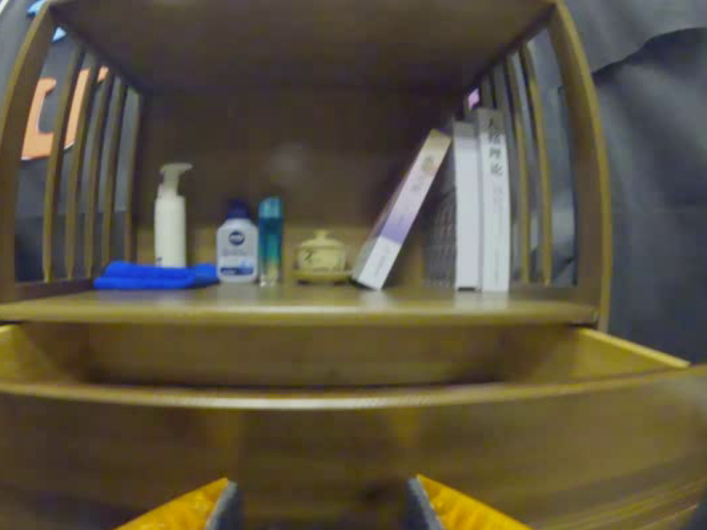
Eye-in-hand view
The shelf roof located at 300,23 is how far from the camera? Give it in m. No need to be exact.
About 0.45 m from the camera.
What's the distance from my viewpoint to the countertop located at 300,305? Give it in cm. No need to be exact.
Somewhere near 33 cm.
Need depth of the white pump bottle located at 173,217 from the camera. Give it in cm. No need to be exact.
About 57 cm from the camera.
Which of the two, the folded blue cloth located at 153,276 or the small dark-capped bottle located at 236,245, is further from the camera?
Farther: the small dark-capped bottle
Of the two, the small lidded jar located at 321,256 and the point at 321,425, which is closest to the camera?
It looks like the point at 321,425 is nearer.
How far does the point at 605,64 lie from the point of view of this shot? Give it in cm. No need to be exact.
The camera is 85 cm from the point at 605,64.
